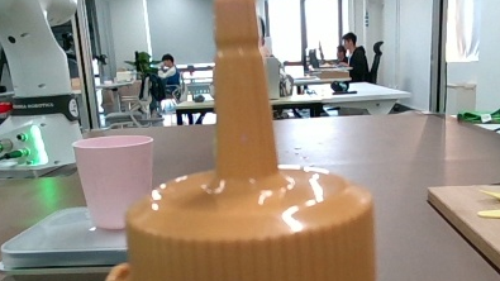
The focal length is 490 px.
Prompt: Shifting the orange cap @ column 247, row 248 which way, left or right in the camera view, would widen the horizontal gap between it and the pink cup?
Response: right

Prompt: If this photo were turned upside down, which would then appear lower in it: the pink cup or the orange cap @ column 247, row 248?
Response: the pink cup

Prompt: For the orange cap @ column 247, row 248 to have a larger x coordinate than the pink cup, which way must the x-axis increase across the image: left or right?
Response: right

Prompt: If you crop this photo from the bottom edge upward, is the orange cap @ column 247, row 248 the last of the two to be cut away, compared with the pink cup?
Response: no

